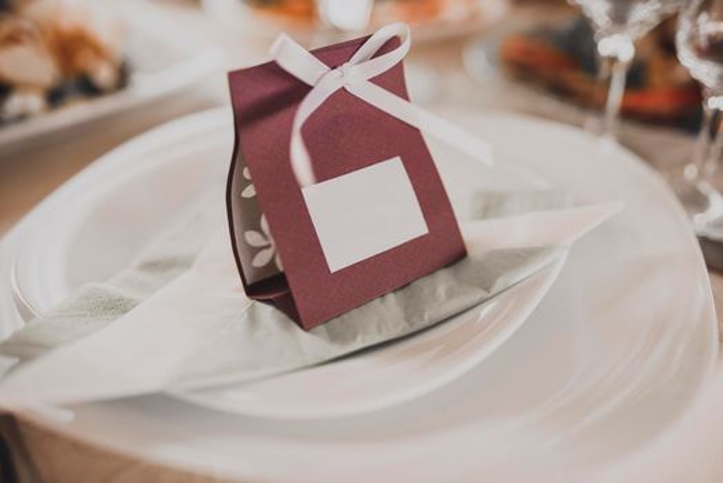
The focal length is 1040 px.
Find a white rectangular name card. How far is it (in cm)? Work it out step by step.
Position in the image: (364, 213)
Opposite edges: (316, 232), (414, 193)
Span in pixels = √((414 - 316)² + (232 - 193)²) = 105 px
Actual span ≈ 4.4 cm
Distance from the camera = focal length × actual span / span in pixels = 1040 × 4.4 / 105 = 43.6 cm
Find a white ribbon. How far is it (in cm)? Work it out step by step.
Position in the image: (362, 90)
Opposite edges: (271, 54), (489, 148)
Span in pixels = √((489 - 271)² + (148 - 54)²) = 237 px
Actual span ≈ 9.7 cm
Distance from the camera = focal length × actual span / span in pixels = 1040 × 9.7 / 237 = 42.6 cm
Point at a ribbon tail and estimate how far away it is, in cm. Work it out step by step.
Position in the image: (424, 120)
Opposite edges: (348, 84), (493, 160)
Span in pixels = √((493 - 348)² + (160 - 84)²) = 164 px
Actual span ≈ 7.0 cm
Distance from the camera = focal length × actual span / span in pixels = 1040 × 7.0 / 164 = 44.4 cm
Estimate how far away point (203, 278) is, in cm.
43.8
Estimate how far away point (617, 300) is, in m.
0.452
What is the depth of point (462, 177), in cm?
55.0
